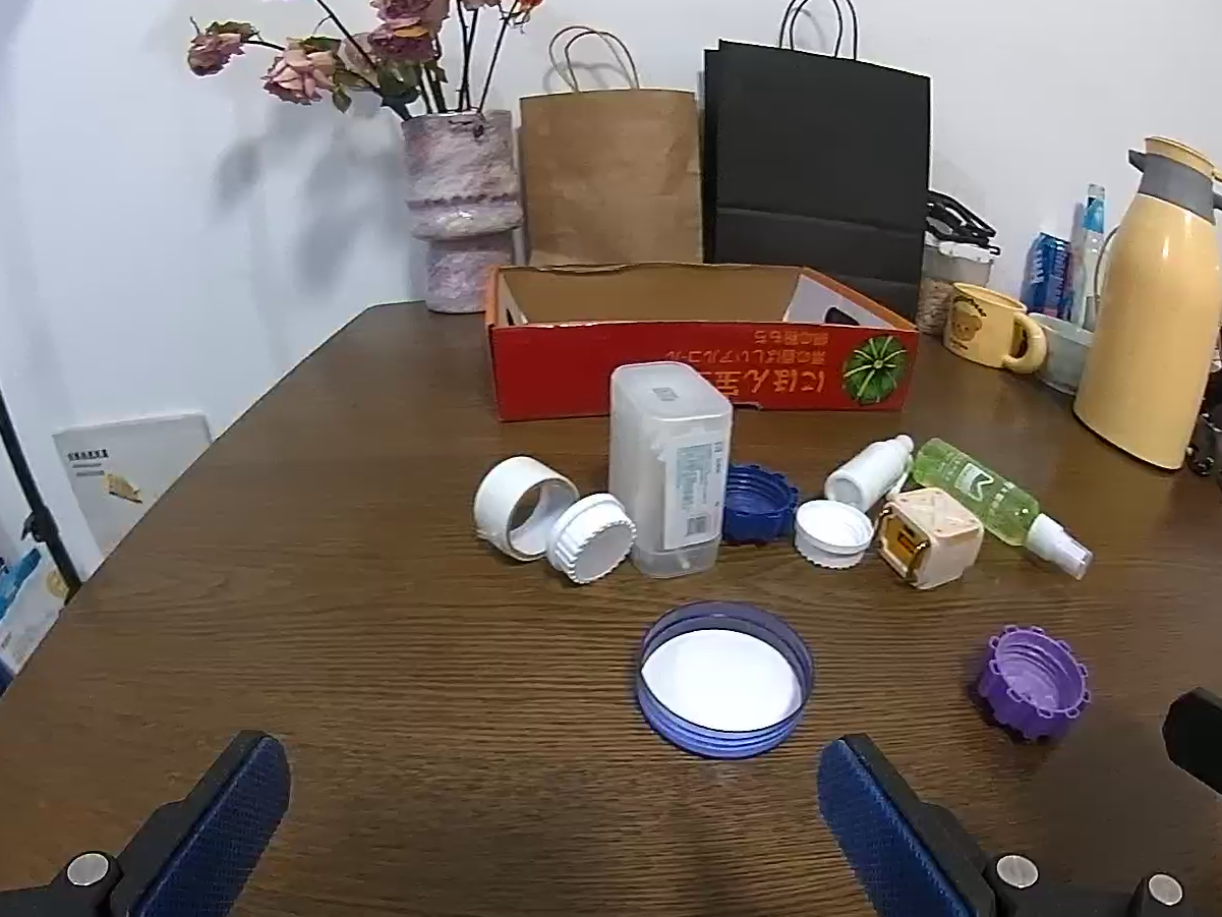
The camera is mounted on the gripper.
* **breadth of the white ridged cap seen at (592, 537):** 0.04 m
* **3D distance between the red cardboard box seen at (767, 336) and the white ridged cap seen at (592, 537):** 0.23 m
* **the small white bottle seen at (671, 418) camera range:** 0.24 m
